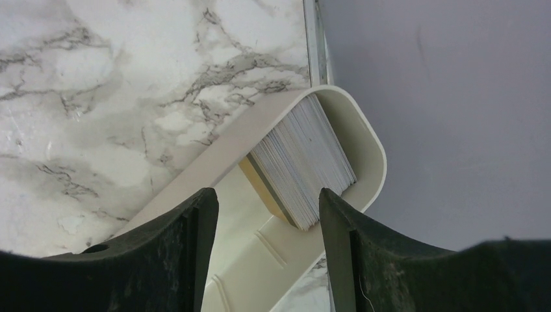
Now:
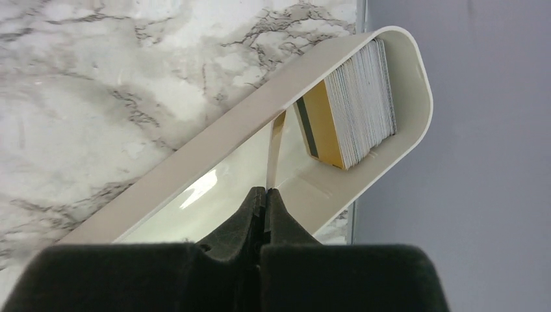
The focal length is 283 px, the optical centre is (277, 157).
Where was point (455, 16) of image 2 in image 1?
[406, 54]
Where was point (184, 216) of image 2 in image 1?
hidden
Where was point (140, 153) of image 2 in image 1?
[79, 227]
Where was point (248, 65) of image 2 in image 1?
[192, 122]
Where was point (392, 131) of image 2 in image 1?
[352, 180]
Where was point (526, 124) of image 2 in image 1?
[491, 167]
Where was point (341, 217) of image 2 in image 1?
[319, 266]
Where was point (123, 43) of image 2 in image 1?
[49, 116]
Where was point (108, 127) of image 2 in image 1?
[40, 203]
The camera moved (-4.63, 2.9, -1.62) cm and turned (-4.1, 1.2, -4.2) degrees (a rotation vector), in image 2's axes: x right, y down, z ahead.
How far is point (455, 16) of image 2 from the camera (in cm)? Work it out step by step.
Match in image 1: (406, 54)
Lens distortion: small
With the camera's turn undone = (406, 54) rotated by (4.1, -1.2, 4.2) degrees = (410, 41)
Disparity in x = 410 − 455 = -45 px
Pixels from centre = 410 − 277 = 133 px
Depth = (focal length × move right − pixels from centre × move ahead) / disparity = (283 × (-4.63) − 133 × (-1.62)) / (-45) = (-1310.29 − (-215.46)) / (-45) = -1094.83 / (-45) = 24.3 cm
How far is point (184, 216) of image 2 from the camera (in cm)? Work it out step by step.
Match in image 1: hidden, so can't triangulate
Depth by eye ≈ 25.0 cm
